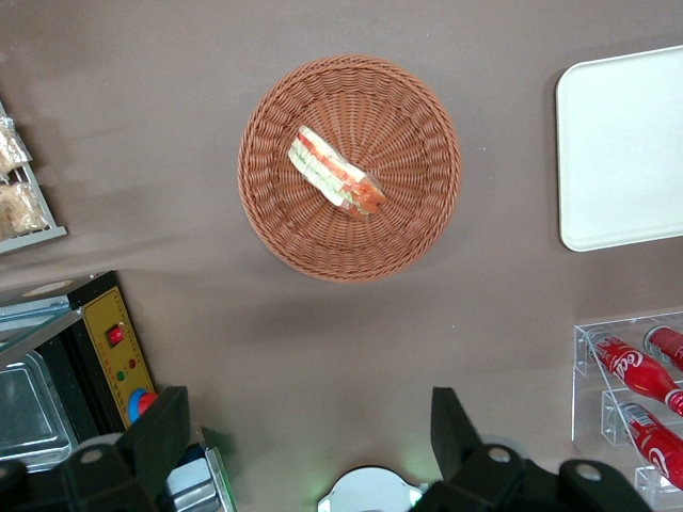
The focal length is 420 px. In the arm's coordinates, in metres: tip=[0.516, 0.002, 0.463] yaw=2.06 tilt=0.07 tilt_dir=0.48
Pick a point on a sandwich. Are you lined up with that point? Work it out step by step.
Sandwich: at (336, 174)
Where the gripper would land: (334, 226)
Gap right in the picture ≈ 0.006 m
Gap up in the picture ≈ 0.076 m
Picture right, in the arm's axes = (cos(yaw), sin(yaw)) = (cos(2.06), sin(2.06)) = (-0.470, 0.883)
Picture up, in the arm's axes = (-sin(yaw), cos(yaw)) = (-0.883, -0.470)
Move = gap right · picture right + gap up · picture up = 0.006 · (-0.470, 0.883) + 0.076 · (-0.883, -0.470) = (-0.070, -0.030) m
Target = tip + move = (0.516, 0.002) + (-0.070, -0.030) = (0.446, -0.028) m
Distance to move = √((-0.070)² + (-0.030)²) = 0.076 m
Lined up (within 0.02 m)? 0.076 ≥ 0.02, so no
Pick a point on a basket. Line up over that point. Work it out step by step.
Basket: at (268, 204)
Where the gripper would land: (334, 226)
Gap right in the picture ≈ -0.090 m
Gap up in the picture ≈ 0.035 m
Picture right, in the arm's axes = (cos(yaw), sin(yaw)) = (cos(2.06), sin(2.06)) = (-0.470, 0.883)
Picture up, in the arm's axes = (-sin(yaw), cos(yaw)) = (-0.883, -0.470)
Move = gap right · picture right + gap up · picture up = -0.090 · (-0.470, 0.883) + 0.035 · (-0.883, -0.470) = (0.011, -0.096) m
Target = tip + move = (0.516, 0.002) + (0.011, -0.096) = (0.527, -0.094) m
Distance to move = √(0.011² + (-0.096)²) = 0.097 m
Lined up to begin with (within 0.02 m)? 0.097 ≥ 0.02, so no
